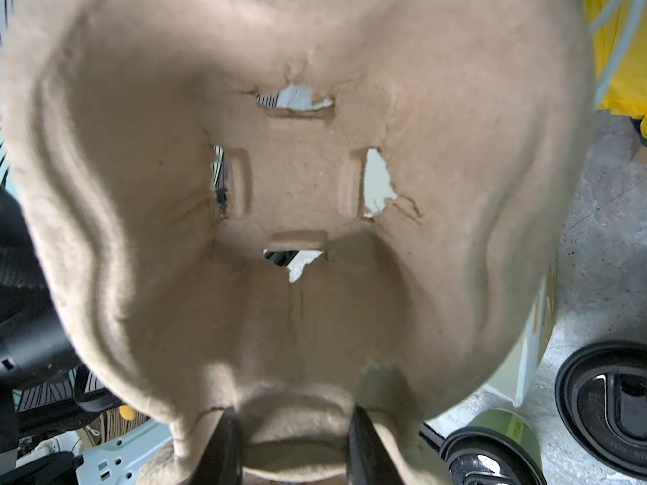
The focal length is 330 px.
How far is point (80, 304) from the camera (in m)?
0.07
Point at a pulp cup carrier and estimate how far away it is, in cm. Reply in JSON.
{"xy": [294, 176], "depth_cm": 9.8}
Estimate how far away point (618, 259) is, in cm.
32.8
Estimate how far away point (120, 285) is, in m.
0.07
